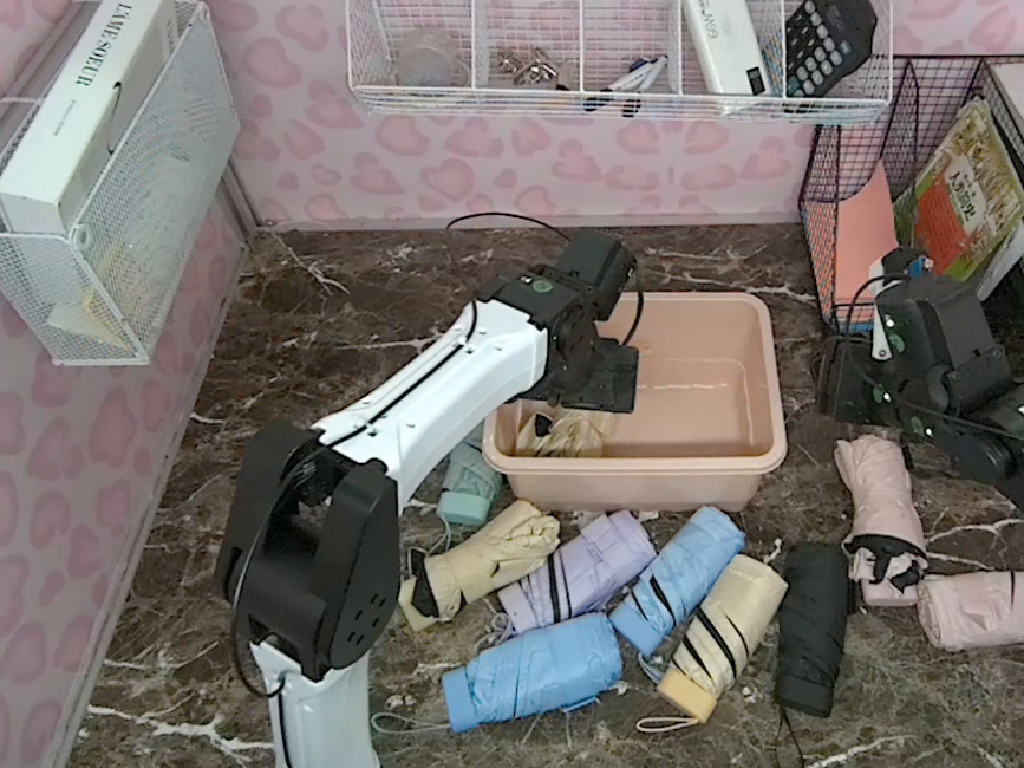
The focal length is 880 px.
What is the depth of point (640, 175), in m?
1.22
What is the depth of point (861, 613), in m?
0.88
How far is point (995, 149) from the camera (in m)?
1.01
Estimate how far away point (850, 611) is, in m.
0.87
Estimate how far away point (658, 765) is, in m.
0.80
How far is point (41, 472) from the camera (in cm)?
86.2
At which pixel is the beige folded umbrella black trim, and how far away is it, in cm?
(523, 534), 87.1 cm
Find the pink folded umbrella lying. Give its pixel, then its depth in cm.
(961, 611), 84.1 cm
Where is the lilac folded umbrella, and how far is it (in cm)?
(594, 558), 88.3 cm
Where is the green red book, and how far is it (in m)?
(970, 193), 1.036 m
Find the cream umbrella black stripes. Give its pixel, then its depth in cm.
(745, 601), 85.5 cm
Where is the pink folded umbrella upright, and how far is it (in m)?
(885, 548), 0.872 m
